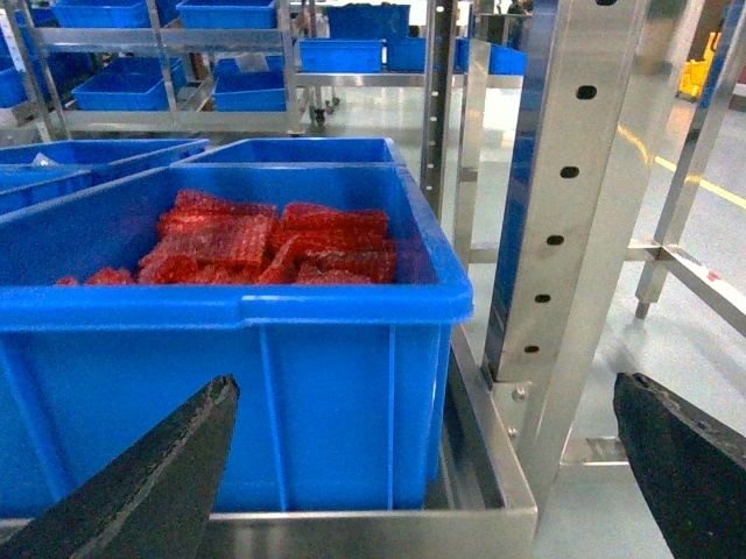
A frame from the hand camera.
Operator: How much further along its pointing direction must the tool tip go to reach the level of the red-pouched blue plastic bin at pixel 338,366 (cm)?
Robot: 11.8
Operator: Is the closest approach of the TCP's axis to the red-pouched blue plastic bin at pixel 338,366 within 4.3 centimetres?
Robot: no
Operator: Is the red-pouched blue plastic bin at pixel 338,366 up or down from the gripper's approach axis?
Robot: down
